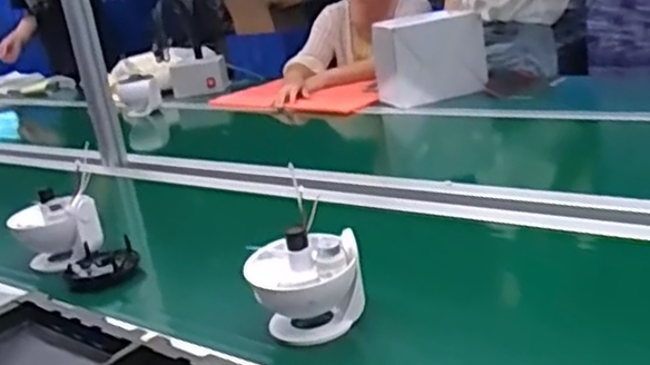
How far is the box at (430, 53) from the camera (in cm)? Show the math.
Endpoints: (373, 59), (486, 59)
Physical size ≈ 27.3 cm
Apparent size = 486 - 373 = 113 px
Focal length ≈ 730 px
Distance = focal length * physical size / apparent size = 730 * 27.3 / 113 = 176.4 cm
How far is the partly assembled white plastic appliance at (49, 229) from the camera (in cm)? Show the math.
Endpoints: (20, 242), (94, 200)
Physical size ≈ 12.7 cm
Apparent size = sqrt((94 - 20)^2 + (242 - 200)^2) = 85 px
Distance = focal length * physical size / apparent size = 730 * 12.7 / 85 = 109.1 cm
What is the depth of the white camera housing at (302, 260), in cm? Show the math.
Endpoints: (288, 166), (358, 319)
Physical size ≈ 18.6 cm
Apparent size = sqrt((358 - 288)^2 + (319 - 166)^2) = 168 px
Distance = focal length * physical size / apparent size = 730 * 18.6 / 168 = 80.8 cm
